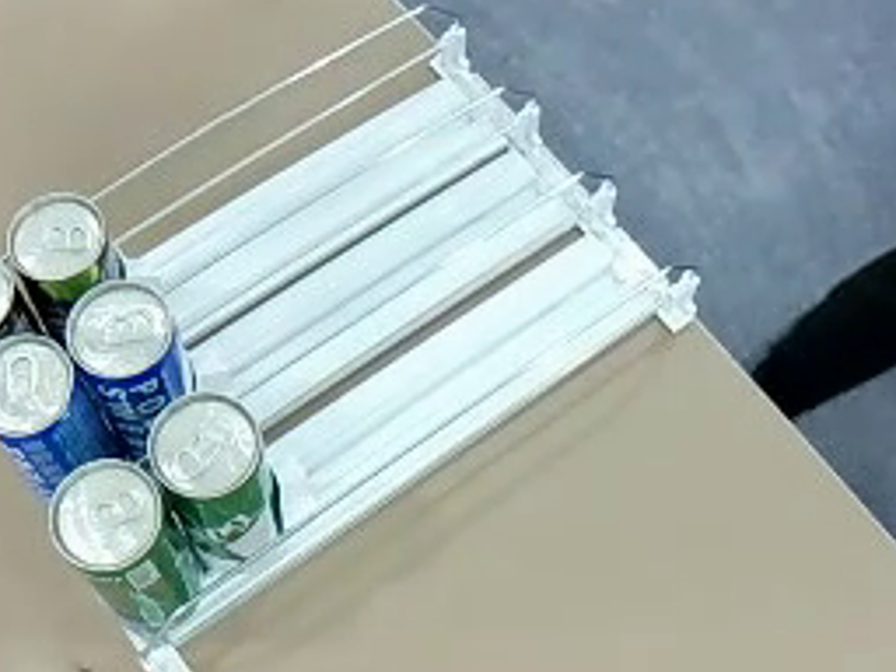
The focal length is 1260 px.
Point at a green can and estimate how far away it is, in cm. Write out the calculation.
Pixel: (208, 449)
Edge pixels: (167, 496), (265, 457)
Size in the image = √((265 - 167)² + (496 - 457)²) = 105 px
True size ≈ 4.7 cm
Distance from the camera = focal length · true size / size in the image = 1260 · 4.7 / 105 = 56.4 cm
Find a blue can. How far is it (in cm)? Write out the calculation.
Pixel: (124, 334)
Edge pixels: (92, 388), (176, 337)
Size in the image = √((176 - 92)² + (388 - 337)²) = 98 px
True size ≈ 4.6 cm
Distance from the camera = focal length · true size / size in the image = 1260 · 4.6 / 98 = 59.1 cm
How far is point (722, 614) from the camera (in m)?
0.69
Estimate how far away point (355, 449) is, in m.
0.70
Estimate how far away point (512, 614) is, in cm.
67.8
